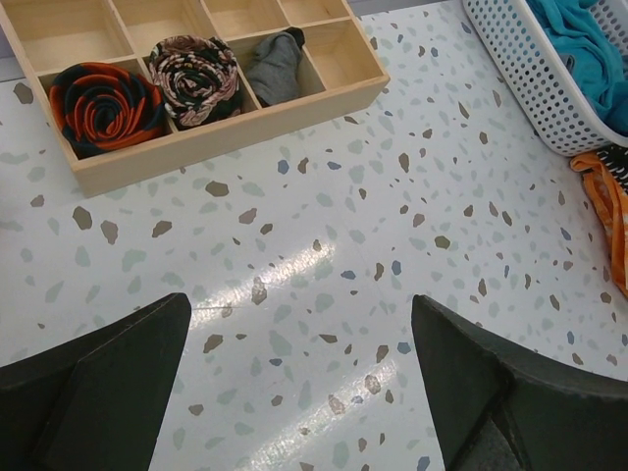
find the forward offset of the tray at pixel 53,34 from the fingertips along the tool axis
Report lengths in mm. Roughly is fine. Leave out the unit.
=> 272
State the lateral offset of the tray at pixel 53,34 with respect to the gripper tips. Report lengths in mm. Roughly is fine. Leave out the unit. Count right as positive.
=> -222
